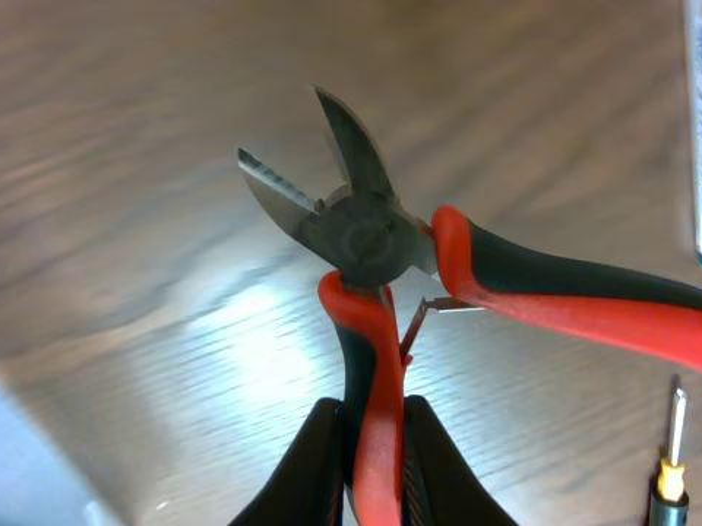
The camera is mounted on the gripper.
Work out which of point 566,447 and point 438,46 is closer to the camera.
Point 438,46
Which of these two is further from the camera: point 309,158, point 632,316?
Point 309,158
I need to know: is point 411,193 over 0.089m from the camera? Answer yes or no.
Yes
What's nearer the camera in this picture, point 587,252 or point 445,409?
Point 587,252
Find the distance between point 411,193 and point 632,316. I need it in m.
0.126m
Measure the straight-line distance from point 587,252 to point 445,409. I need it in m.
0.104m
